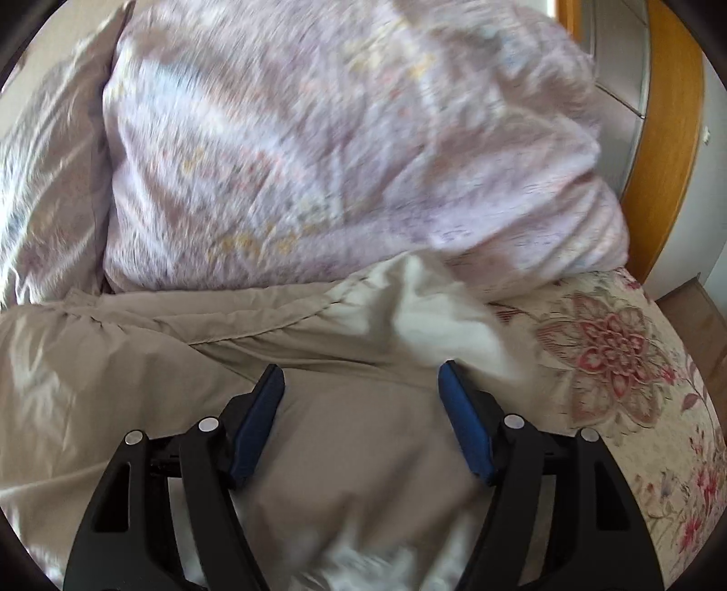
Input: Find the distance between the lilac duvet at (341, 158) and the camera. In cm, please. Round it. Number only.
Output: 15
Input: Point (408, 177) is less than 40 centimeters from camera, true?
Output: yes
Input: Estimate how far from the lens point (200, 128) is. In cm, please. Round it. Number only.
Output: 13
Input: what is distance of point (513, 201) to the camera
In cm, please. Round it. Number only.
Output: 17
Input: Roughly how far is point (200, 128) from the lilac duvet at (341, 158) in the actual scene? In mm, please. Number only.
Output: 97
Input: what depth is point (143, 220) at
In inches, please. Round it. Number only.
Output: 6
